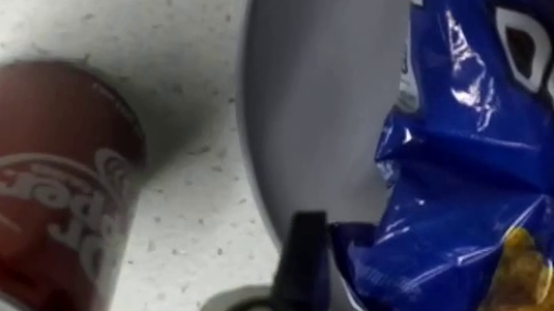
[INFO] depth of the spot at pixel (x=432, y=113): 19.9 centimeters
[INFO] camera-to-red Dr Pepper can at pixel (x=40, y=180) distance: 17.2 centimeters
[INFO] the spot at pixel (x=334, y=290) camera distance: 25.5 centimeters
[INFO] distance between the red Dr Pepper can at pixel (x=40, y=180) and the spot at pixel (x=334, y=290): 11.5 centimeters
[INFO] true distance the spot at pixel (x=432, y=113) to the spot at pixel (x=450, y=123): 0.7 centimeters
